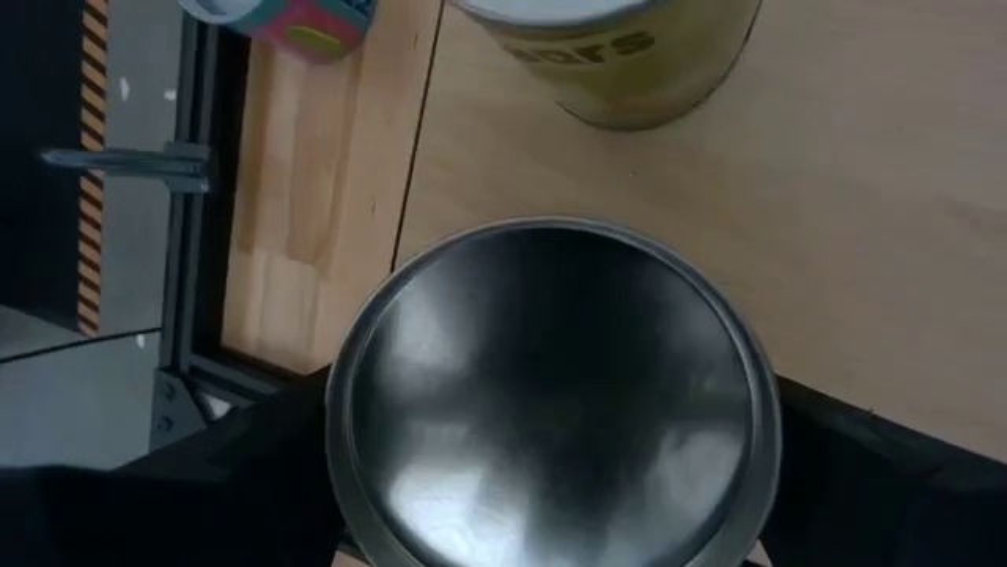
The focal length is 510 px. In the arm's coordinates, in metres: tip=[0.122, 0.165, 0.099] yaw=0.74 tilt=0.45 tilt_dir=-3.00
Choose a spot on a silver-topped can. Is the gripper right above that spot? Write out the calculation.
Silver-topped can: at (551, 396)
Going straight down, the gripper lands at: (554, 377)
Error right in the image ≈ 0.005 m
Error up in the image ≈ 0.001 m
Image right, in the arm's axes = (cos(yaw), sin(yaw)) = (cos(0.74), sin(0.74)) = (0.738, 0.674)
Image up, in the arm's axes = (-sin(yaw), cos(yaw)) = (-0.674, 0.738)
Move = error right × image right + error up × image up = 0.005 × (0.738, 0.674) + 0.001 × (-0.674, 0.738) = (0.003, 0.004) m
New position = tip + move = (0.122, 0.165) + (0.003, 0.004) = (0.125, 0.169) m
Length of the move = √(0.003² + 0.004²) = 0.005 m
Lined up (within 0.02 m)? 0.005 < 0.02, so yes
